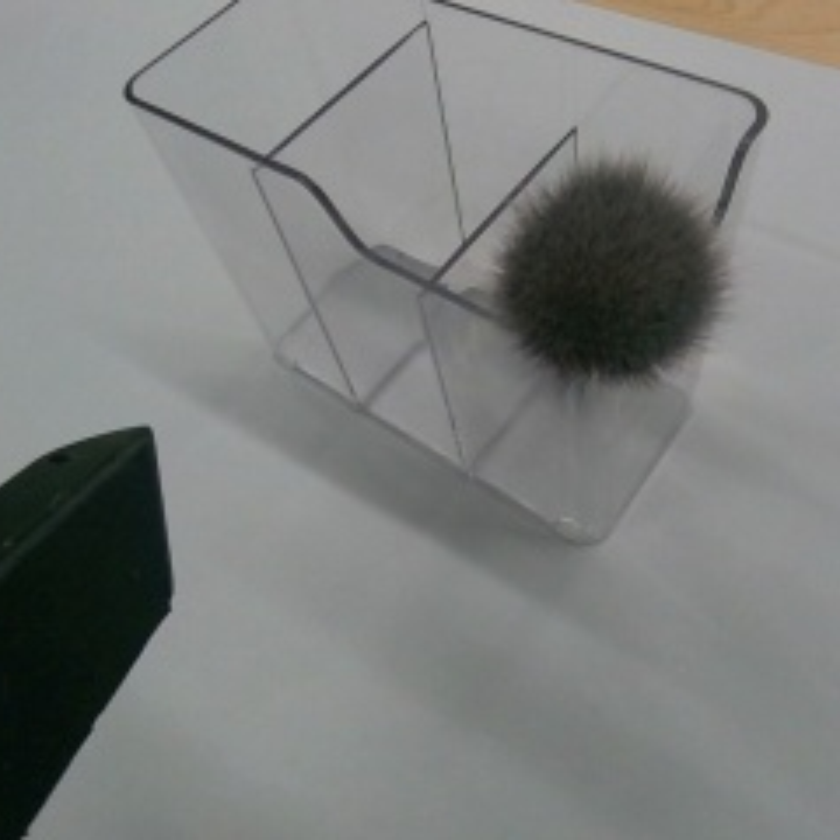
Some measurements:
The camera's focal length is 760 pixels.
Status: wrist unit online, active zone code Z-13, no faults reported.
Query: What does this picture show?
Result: It shows a fluffy grey ball at one end of a clear, divided plastic container on a white surface, with a dark gripper finger at the left.
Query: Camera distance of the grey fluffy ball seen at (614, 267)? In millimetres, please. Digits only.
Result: 87
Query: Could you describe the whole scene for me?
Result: A clear plastic container with dividers and a dark rim stands on a white surface, with a fluffy dark grey ball at its right-hand end. A dark, angular gripper finger reaches in from the left edge. A bit of light wood shows in the top right corner.
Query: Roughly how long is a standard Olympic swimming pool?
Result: 50 metres
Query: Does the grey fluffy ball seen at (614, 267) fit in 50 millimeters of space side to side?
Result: yep
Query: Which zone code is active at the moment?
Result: The active zone code is Z-13.
